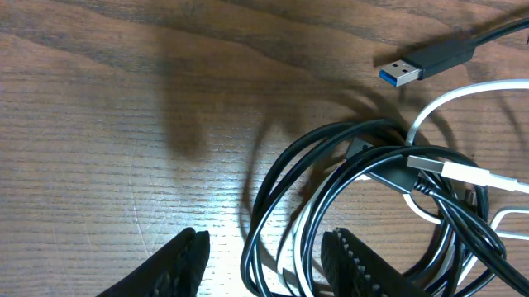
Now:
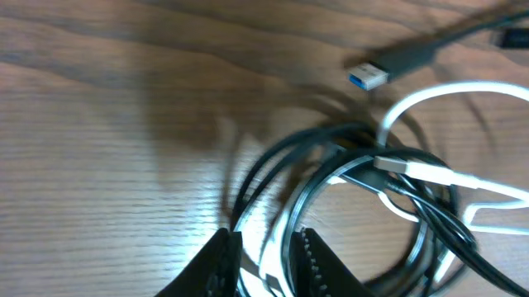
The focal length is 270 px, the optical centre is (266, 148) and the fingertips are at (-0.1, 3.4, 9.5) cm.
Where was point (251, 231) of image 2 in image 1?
[270, 224]
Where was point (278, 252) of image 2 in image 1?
[298, 248]
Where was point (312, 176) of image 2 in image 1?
[337, 172]
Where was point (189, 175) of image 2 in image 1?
[213, 165]
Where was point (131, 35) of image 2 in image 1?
[164, 20]
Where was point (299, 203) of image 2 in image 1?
[323, 198]
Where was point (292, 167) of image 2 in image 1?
[316, 161]
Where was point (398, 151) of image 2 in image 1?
[428, 150]
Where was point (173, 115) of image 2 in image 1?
[200, 104]
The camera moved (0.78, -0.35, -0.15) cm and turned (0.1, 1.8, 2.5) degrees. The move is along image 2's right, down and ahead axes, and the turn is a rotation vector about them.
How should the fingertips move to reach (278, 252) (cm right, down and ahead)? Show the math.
Same point in image 1: (298, 248)
Lens distortion: small
With the camera's turn undone = (298, 248) rotated by (-0.1, -1.8, -2.5) degrees = (294, 247)
Disparity in x = 294 − 278 = 16 px
Pixels from centre = 294 − 266 = 28 px
Depth = (focal length × move right − pixels from centre × move ahead) ÷ disparity = (270 × 0.78 − 28 × (-0.15)) ÷ 16 = (210.6 − (-4.2)) ÷ 16 = 214.8 ÷ 16 = 13.4 cm
Right of the camera = (x − centre x) × depth ÷ focal length = (278 − 266) × 13.4 ÷ 270 = 0.6 cm
Down from the camera = (y − centre y) × depth ÷ focal length = (252 − 148) × 13.4 ÷ 270 = 5.2 cm
From the fingertips = (right, down, depth) − fingertips = (0.6, 5.2, 13.4) − (-0.1, 3.4, 9.5) = (0.7, 1.8, 3.9) cm
Would the fingertips close on that exact spot? no
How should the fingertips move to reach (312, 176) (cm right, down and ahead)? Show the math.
Same point in image 1: (337, 172)
Lens distortion: small
With the camera's turn undone = (337, 172) rotated by (-0.1, -1.8, -2.5) degrees = (329, 169)
Disparity in x = 329 − 312 = 17 px
Pixels from centre = 329 − 266 = 63 px
Depth = (focal length × move right − pixels from centre × move ahead) ÷ disparity = (270 × 0.78 − 63 × (-0.15)) ÷ 17 = (210.6 − (-9.45)) ÷ 17 = 220.05 ÷ 17 = 12.9 cm
Right of the camera = (x − centre x) × depth ÷ focal length = (312 − 266) × 12.9 ÷ 270 = 2.2 cm
Down from the camera = (y − centre y) × depth ÷ focal length = (176 − 148) × 12.9 ÷ 270 = 1.3 cm
From the fingertips = (right, down, depth) − fingertips = (2.2, 1.3, 12.9) − (-0.1, 3.4, 9.5) = (2.3, -2.1, 3.4) cm
Would the fingertips close on that exact spot? no
